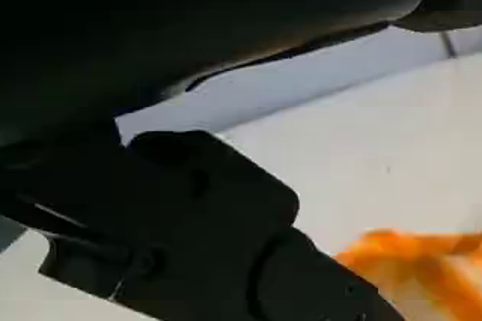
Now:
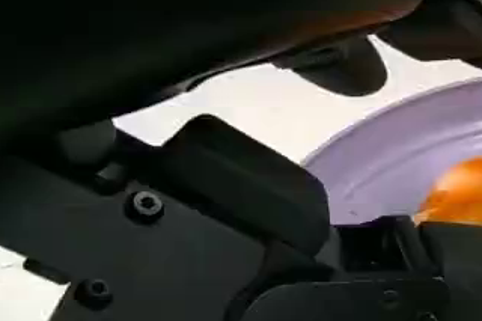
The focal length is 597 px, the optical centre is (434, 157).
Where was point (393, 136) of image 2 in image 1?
out of view
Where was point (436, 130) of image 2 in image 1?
out of view
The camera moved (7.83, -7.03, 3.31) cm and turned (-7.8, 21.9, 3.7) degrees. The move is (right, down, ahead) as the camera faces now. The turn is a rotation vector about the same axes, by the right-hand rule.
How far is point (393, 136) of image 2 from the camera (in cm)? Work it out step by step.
In image 1: out of view, so can't triangulate
Depth ~ 26.0 cm
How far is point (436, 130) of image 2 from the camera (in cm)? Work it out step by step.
In image 1: out of view, so can't triangulate
Depth ~ 26.3 cm
